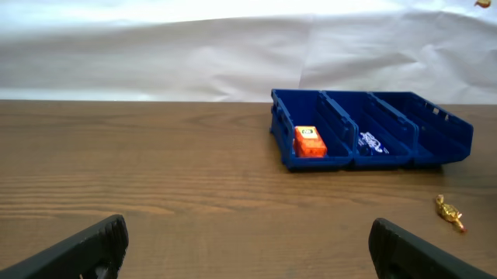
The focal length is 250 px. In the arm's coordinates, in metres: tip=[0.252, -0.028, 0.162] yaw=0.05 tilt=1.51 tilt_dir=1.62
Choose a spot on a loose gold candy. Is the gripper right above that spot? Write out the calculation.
Loose gold candy: at (450, 212)
Spot straight below the gripper: below the picture
Offset right in the picture ~ 0.272 m
Offset up in the picture ~ 0.189 m
Picture right, in the arm's axes = (cos(yaw), sin(yaw)) = (cos(0.05), sin(0.05)) = (0.999, 0.050)
Picture up, in the arm's axes = (-sin(yaw), cos(yaw)) = (-0.050, 0.999)
Move = offset right * picture right + offset up * picture up = 0.272 * (0.999, 0.050) + 0.189 * (-0.050, 0.999) = (0.262, 0.202) m
Goal = tip + move = (0.252, -0.028) + (0.262, 0.202) = (0.514, 0.174) m
Length of the move = sqrt(0.262**2 + 0.202**2) = 0.331 m
Lined up (within 0.02 m)? 0.331 >= 0.02, so no
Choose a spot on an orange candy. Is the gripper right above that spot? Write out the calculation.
Orange candy: at (310, 141)
Spot straight below the gripper: below the picture
Offset right in the picture ~ 0.094 m
Offset up in the picture ~ 0.285 m
Picture right, in the arm's axes = (cos(yaw), sin(yaw)) = (cos(0.05), sin(0.05)) = (0.999, 0.050)
Picture up, in the arm's axes = (-sin(yaw), cos(yaw)) = (-0.050, 0.999)
Move = offset right * picture right + offset up * picture up = 0.094 * (0.999, 0.050) + 0.285 * (-0.050, 0.999) = (0.080, 0.289) m
Goal = tip + move = (0.252, -0.028) + (0.080, 0.289) = (0.332, 0.261) m
Length of the move = sqrt(0.080**2 + 0.289**2) = 0.300 m
Lined up (within 0.02 m)? 0.300 >= 0.02, so no
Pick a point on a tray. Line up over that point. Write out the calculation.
Tray: at (388, 161)
Spot straight below the gripper: below the picture
Offset right in the picture ~ 0.222 m
Offset up in the picture ~ 0.276 m
Picture right, in the arm's axes = (cos(yaw), sin(yaw)) = (cos(0.05), sin(0.05)) = (0.999, 0.050)
Picture up, in the arm's axes = (-sin(yaw), cos(yaw)) = (-0.050, 0.999)
Move = offset right * picture right + offset up * picture up = 0.222 * (0.999, 0.050) + 0.276 * (-0.050, 0.999) = (0.208, 0.287) m
Goal = tip + move = (0.252, -0.028) + (0.208, 0.287) = (0.460, 0.259) m
Length of the move = sqrt(0.208**2 + 0.287**2) = 0.354 m
Lined up before moving (within 0.02 m)? 0.354 >= 0.02, so no
